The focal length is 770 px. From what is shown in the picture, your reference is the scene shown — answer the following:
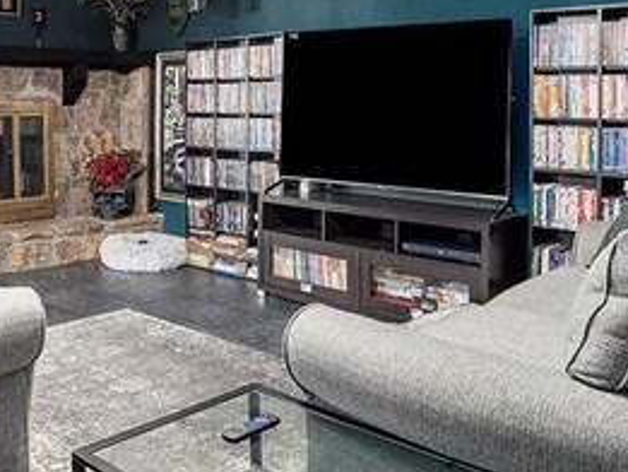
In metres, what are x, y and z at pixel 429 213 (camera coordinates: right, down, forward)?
(0.56, -0.13, 3.82)

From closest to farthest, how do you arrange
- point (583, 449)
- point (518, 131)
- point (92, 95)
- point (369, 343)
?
point (583, 449) < point (369, 343) < point (518, 131) < point (92, 95)

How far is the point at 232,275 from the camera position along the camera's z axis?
4.97 meters

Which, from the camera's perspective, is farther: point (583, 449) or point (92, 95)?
point (92, 95)

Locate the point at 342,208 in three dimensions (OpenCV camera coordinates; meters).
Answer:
(0.14, -0.16, 4.05)

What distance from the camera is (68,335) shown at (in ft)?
12.0

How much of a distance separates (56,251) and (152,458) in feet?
13.0

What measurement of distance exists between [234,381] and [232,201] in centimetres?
218

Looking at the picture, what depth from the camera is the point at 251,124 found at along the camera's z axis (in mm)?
4899

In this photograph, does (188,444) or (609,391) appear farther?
(188,444)

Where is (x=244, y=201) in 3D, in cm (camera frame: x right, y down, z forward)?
(-46, -24, 505)

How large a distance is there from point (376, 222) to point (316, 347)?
270 cm

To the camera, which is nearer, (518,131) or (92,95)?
(518,131)

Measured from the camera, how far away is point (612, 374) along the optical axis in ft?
4.49

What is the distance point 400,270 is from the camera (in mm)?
3915

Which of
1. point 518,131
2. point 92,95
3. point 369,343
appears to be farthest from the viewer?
point 92,95

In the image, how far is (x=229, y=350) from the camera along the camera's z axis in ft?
11.5

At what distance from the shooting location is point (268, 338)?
3708mm

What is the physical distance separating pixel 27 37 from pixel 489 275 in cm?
380

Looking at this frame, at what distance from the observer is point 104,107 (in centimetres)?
594

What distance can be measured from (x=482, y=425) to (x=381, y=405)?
8.2 inches

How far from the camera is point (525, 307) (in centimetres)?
267

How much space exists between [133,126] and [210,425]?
4.55m
